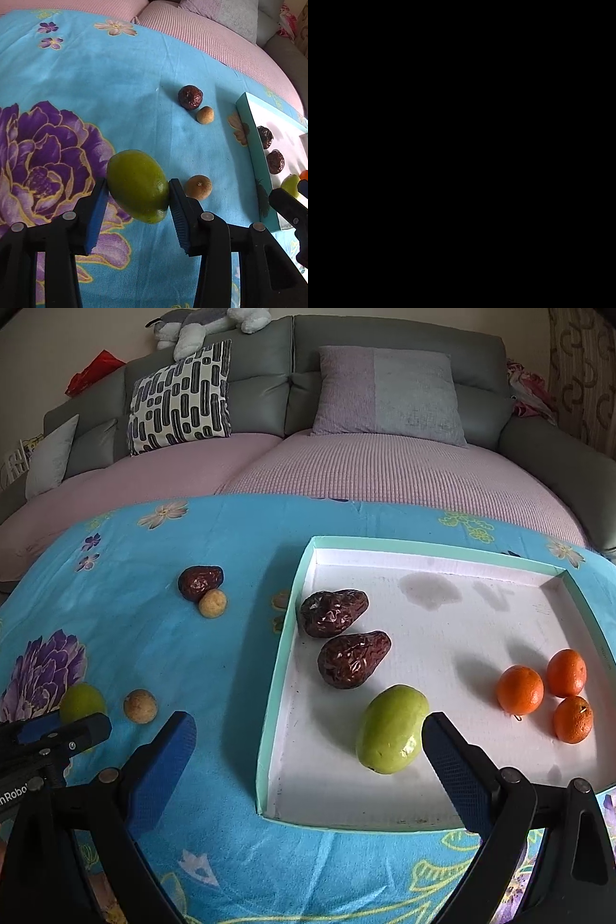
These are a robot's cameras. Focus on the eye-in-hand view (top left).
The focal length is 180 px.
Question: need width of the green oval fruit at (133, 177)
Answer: about 35mm

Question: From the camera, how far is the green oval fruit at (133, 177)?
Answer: about 101mm

